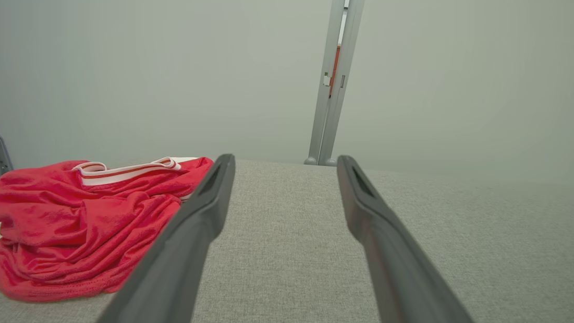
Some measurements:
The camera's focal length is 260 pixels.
The segment joining the garment at 80,231 and the spot at pixel 423,183 has a length of 20in.
The garment at 80,231 lies at roughly 9in from the camera.
The spot at pixel 236,96 and the spot at pixel 556,103 are 38in apart.
